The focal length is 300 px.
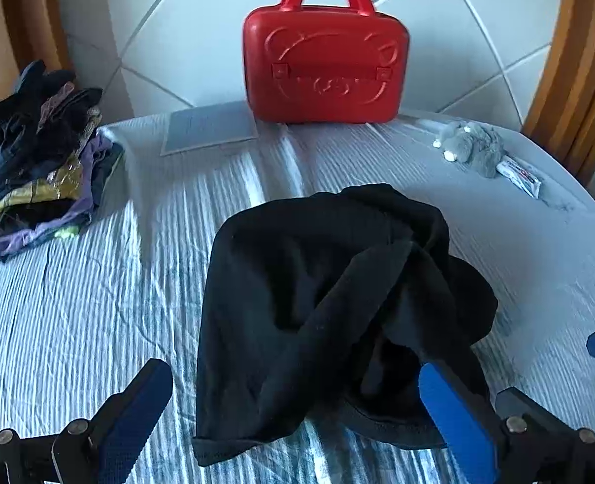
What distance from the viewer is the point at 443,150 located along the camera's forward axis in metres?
0.541

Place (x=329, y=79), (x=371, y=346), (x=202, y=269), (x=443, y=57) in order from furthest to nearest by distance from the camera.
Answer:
(x=443, y=57)
(x=329, y=79)
(x=202, y=269)
(x=371, y=346)

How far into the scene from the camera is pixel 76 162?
0.344 metres

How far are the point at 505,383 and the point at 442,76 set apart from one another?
0.922 meters

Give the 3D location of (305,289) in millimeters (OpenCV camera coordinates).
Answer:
(6, 35, 221)

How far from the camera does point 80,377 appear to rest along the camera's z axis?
0.250 metres

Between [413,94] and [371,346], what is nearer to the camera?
[371,346]

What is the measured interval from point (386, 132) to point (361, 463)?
0.588 metres

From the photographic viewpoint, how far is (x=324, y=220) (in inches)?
10.15

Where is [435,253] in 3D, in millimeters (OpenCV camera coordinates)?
(122, 8, 250)

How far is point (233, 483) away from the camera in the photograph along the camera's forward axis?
0.196 metres

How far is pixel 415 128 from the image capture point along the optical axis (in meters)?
0.612

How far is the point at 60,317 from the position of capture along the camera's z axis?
11.75 inches

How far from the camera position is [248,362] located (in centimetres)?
22.6

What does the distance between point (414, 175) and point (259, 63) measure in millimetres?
334

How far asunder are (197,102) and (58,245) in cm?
63.9

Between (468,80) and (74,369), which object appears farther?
(468,80)

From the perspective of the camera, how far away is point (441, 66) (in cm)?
77.8

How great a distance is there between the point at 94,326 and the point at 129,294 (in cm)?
6.0

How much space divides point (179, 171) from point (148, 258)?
0.644 feet

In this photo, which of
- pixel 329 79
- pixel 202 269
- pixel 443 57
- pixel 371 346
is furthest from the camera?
pixel 443 57

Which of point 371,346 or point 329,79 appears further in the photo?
point 329,79

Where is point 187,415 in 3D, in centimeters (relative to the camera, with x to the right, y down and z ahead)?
(-10.3, 15.9, 23.6)
